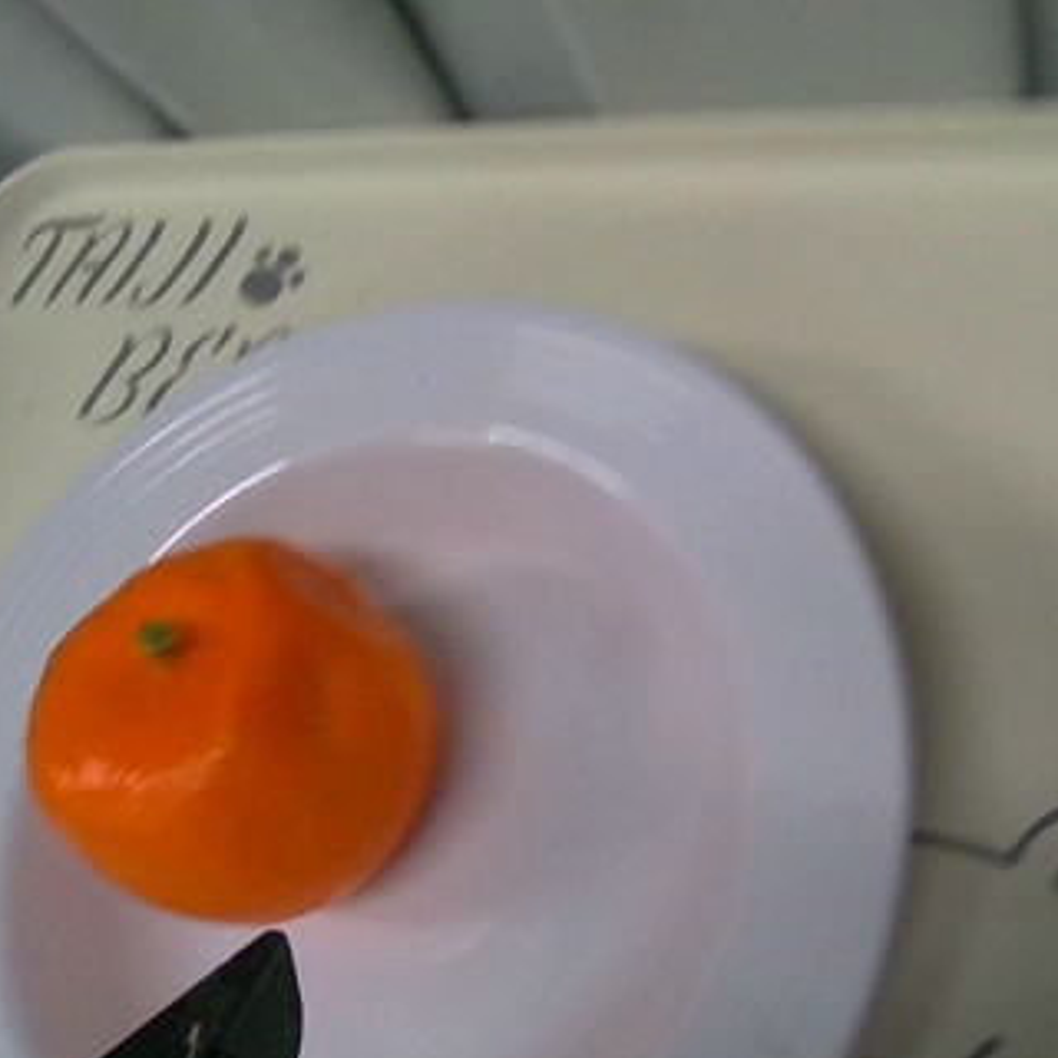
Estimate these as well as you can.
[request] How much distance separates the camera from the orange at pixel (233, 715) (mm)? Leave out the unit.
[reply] 234
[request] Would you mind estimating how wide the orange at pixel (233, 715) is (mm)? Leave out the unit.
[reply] 72
